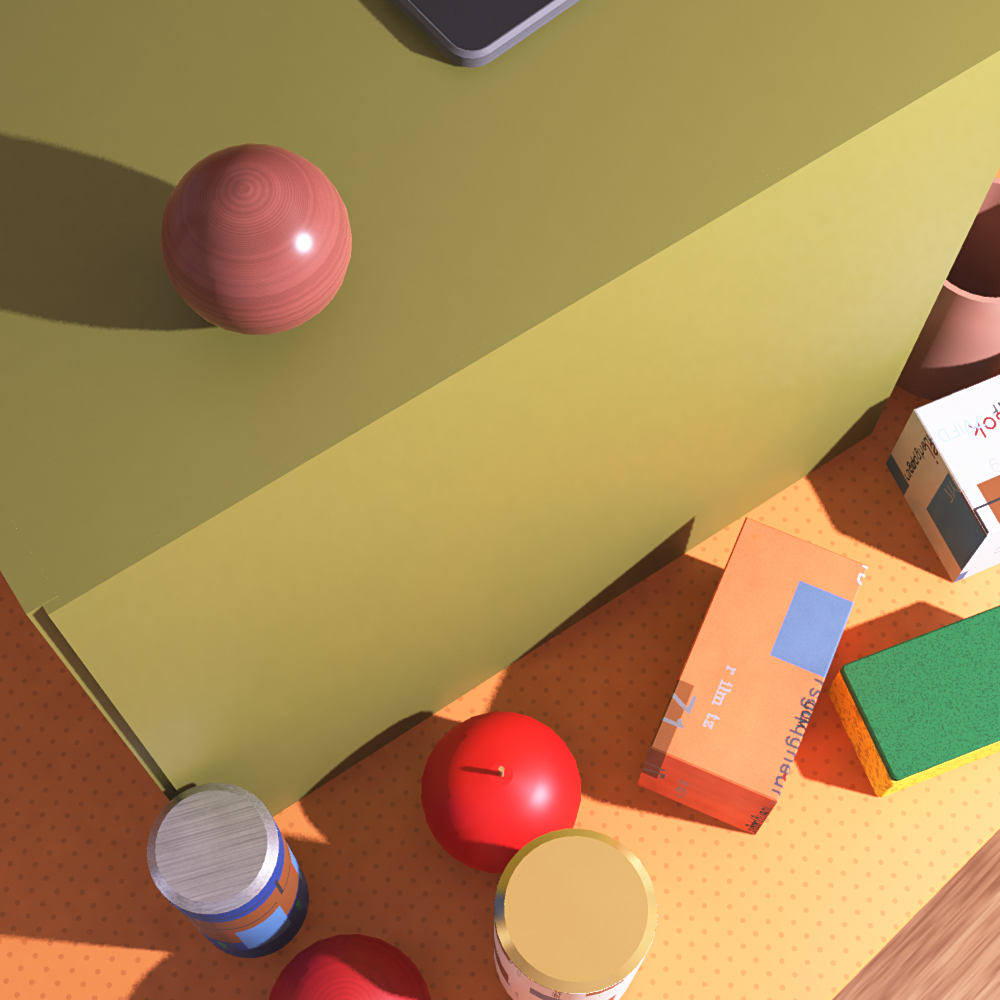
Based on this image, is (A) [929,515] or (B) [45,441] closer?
(B) [45,441]

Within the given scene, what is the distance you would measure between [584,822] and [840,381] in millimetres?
242

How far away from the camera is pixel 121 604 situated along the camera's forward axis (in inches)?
21.16

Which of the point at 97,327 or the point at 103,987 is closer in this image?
the point at 97,327

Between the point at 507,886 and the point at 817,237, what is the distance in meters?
0.285

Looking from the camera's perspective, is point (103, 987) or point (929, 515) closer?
point (103, 987)

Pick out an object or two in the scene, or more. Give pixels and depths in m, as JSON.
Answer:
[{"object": "ball", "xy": [256, 239], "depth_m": 0.500}]

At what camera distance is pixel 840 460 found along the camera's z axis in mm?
916

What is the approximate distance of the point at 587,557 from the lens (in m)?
0.797

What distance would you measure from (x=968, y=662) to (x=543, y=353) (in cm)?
35.6

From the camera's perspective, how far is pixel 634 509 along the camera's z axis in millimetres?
779

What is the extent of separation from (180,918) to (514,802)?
17.4 centimetres

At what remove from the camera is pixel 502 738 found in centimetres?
79.3

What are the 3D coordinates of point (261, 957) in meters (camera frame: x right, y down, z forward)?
(-0.111, 0.213, 0.820)

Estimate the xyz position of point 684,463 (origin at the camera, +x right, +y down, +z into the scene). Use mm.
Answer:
(80, -16, 766)

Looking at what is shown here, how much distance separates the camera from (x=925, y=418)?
2.792 feet

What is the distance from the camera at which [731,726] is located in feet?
2.582

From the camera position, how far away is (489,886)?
83.2cm
